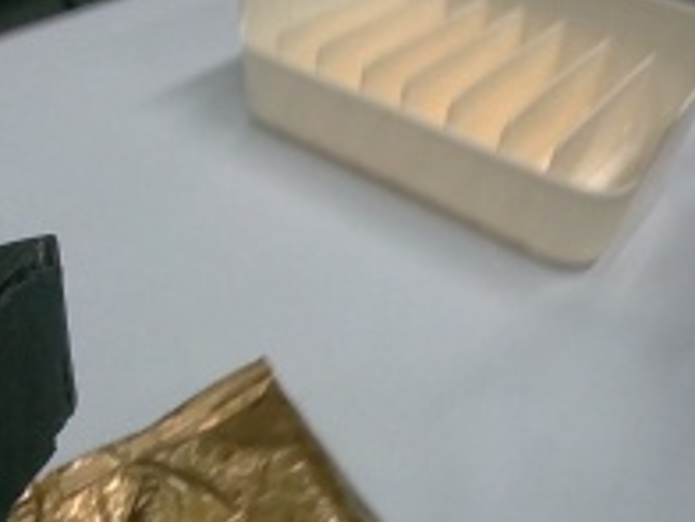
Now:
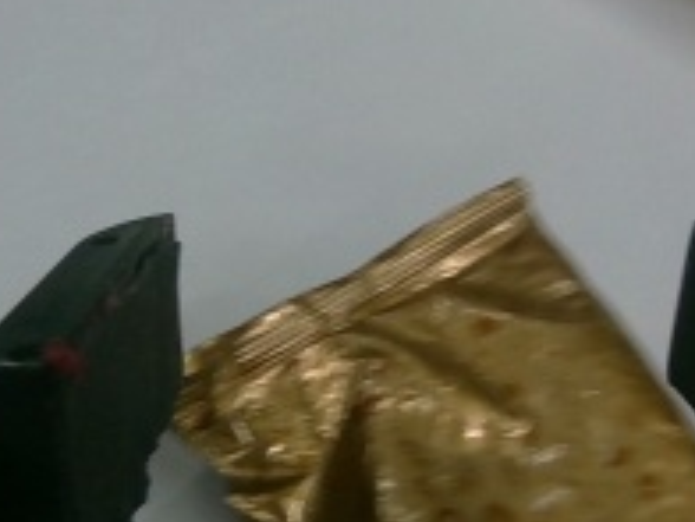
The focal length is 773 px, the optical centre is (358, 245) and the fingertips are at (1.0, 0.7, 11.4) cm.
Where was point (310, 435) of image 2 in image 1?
out of view
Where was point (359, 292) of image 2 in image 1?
[149, 439]
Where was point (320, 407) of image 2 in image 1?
[113, 513]
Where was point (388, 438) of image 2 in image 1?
out of view
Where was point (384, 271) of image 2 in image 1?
[168, 425]
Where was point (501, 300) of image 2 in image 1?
[242, 437]
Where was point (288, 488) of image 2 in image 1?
out of view
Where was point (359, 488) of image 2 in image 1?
out of view
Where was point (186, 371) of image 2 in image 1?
[24, 494]
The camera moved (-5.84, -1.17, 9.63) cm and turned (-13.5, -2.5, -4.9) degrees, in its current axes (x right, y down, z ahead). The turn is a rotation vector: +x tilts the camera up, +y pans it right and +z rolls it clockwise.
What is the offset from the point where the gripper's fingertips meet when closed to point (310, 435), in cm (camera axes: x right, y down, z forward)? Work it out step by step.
Same point in image 1: out of view, so can't triangulate
Depth ≈ 13.6 cm
Right of the camera = (x - centre x) · depth / focal length = (310 - 358) · 13.6 / 773 = -0.8 cm
Down from the camera = (y - centre y) · depth / focal length = (435 - 245) · 13.6 / 773 = 3.3 cm
From the fingertips = (right, down, depth) - fingertips = (-0.8, 3.3, 13.6) - (1.0, 0.7, 11.4) = (-1.8, 2.6, 2.2) cm
Would closing now pinch that exact spot? no
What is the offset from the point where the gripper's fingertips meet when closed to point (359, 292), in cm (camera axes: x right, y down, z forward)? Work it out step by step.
Same point in image 1: (149, 439)
Lens distortion: small
With the camera's turn undone = (149, 439) rotated by (13.5, 2.5, 4.9) degrees = (183, 236)
Parallax in x = 183 - 359 = -176 px
Pixels from centre = 183 - 358 = -175 px
Depth = (focal length · move right - pixels from centre · move ahead) / parallax = (773 · (-5.84) - (-175) · 9.63) / (-176) = (-4514.32 - (-1685.25)) / (-176) = -2829.07 / (-176) = 16.1 cm
Right of the camera = (x - centre x) · depth / focal length = (359 - 358) · 16.1 / 773 = 0.0 cm
Down from the camera = (y - centre y) · depth / focal length = (292 - 245) · 16.1 / 773 = 1.0 cm
From the fingertips = (right, down, depth) - fingertips = (0.0, 1.0, 16.1) - (1.0, 0.7, 11.4) = (-1.0, 0.3, 4.7) cm
Would closing now pinch that exact spot? no
